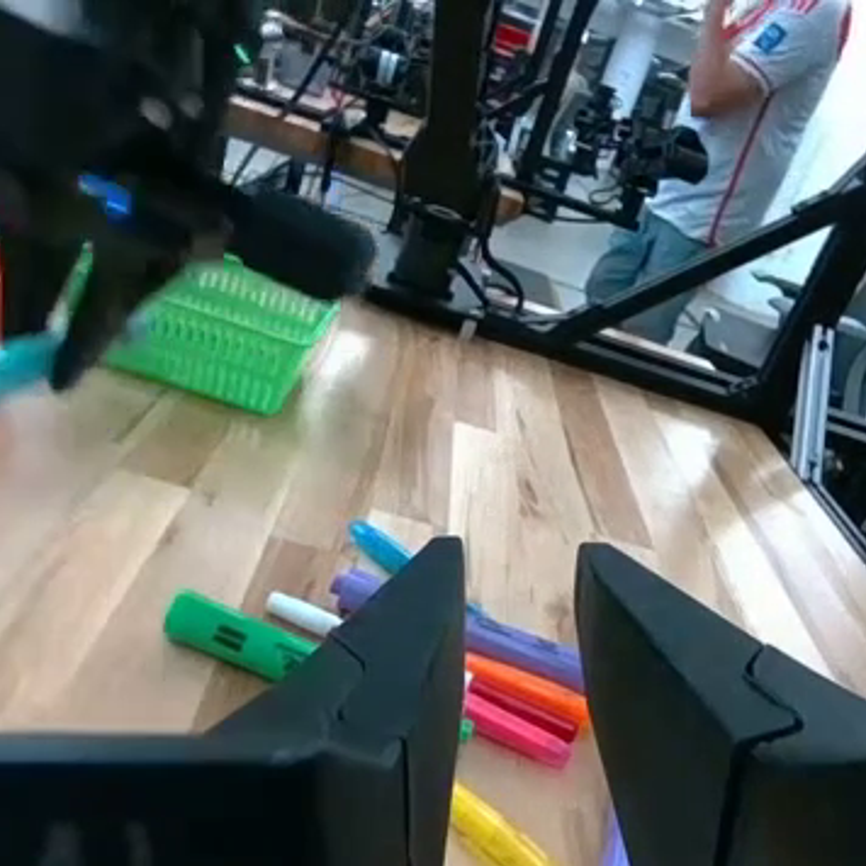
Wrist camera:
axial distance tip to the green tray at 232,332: 35.4 centimeters
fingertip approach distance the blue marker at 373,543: 25.2 centimeters
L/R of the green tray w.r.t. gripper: left
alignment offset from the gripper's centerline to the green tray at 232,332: left by 14.5 centimeters and down by 3.8 centimeters
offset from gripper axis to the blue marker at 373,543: left by 5.5 centimeters and down by 12.2 centimeters
